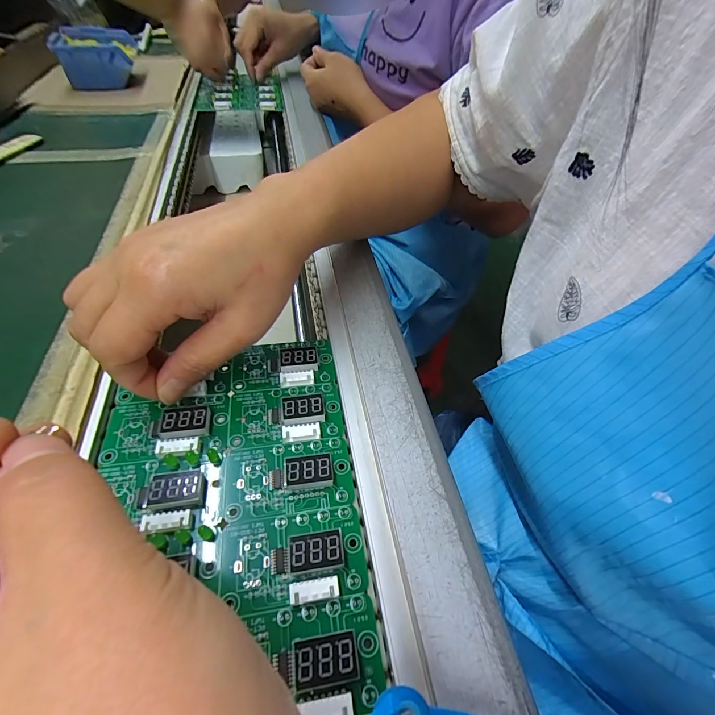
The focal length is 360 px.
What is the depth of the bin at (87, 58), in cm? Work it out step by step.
Endpoints: (48, 49), (137, 49)
Real span ≈ 13.1 cm
Span in the image = 137 − 48 = 89 px
Depth = focal length × real span ÷ span in the image = 360 × 13.1 ÷ 89 = 53.0 cm
